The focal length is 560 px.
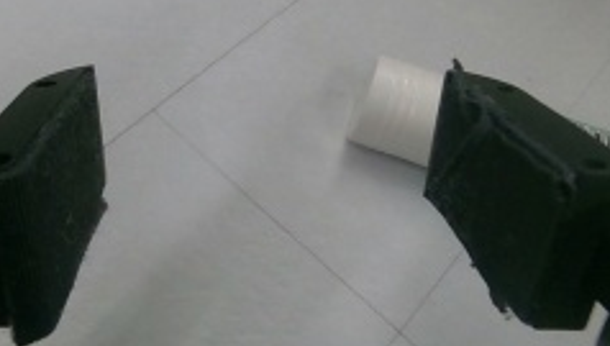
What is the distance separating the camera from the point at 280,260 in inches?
5.78

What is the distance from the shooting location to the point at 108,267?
136 mm

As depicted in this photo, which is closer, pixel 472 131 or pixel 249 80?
pixel 472 131

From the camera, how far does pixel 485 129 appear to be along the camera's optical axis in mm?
95

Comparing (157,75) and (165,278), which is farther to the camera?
(157,75)

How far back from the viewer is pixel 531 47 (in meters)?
0.201

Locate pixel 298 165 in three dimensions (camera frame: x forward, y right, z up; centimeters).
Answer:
(16.2, -0.2, 0.2)

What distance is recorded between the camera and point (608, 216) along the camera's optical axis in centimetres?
8.0

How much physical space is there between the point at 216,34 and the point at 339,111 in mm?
48

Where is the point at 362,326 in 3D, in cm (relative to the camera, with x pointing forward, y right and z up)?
(14.3, 1.4, -3.8)

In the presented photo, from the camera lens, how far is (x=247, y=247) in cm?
14.7

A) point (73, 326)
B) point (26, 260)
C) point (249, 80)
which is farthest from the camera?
point (249, 80)

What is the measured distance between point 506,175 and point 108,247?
97 millimetres

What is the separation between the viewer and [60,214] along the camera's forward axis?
8.3cm

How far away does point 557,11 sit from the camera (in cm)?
21.2

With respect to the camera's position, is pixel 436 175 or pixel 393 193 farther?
pixel 393 193

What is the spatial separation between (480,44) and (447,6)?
0.74 inches

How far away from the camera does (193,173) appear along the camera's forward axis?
0.154m

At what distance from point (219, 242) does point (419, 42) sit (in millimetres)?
99

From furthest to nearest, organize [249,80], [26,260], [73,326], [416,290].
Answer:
[249,80] > [416,290] > [73,326] > [26,260]

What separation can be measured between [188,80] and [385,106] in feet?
0.198

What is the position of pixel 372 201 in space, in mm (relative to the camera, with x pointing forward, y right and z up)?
(161, 18, -8)

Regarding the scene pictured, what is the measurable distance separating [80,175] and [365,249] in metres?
0.084
